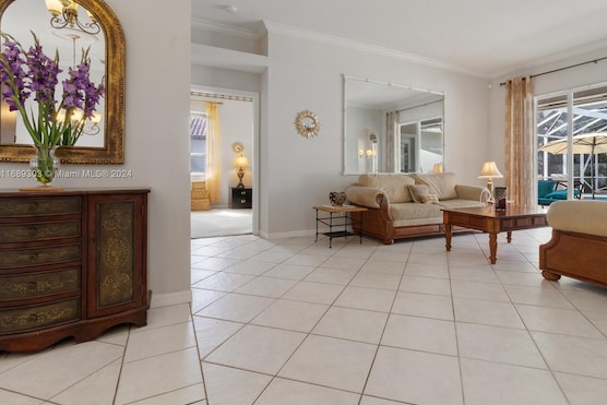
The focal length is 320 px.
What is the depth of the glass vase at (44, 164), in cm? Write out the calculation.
Opposite edges: (45, 147), (45, 186)
Physical size ≈ 22.8 cm
Size in pixels = 186 − 147 = 39 px
Depth = focal length × physical size ÷ size in pixels = 320 × 22.8 ÷ 39 = 187.1 cm
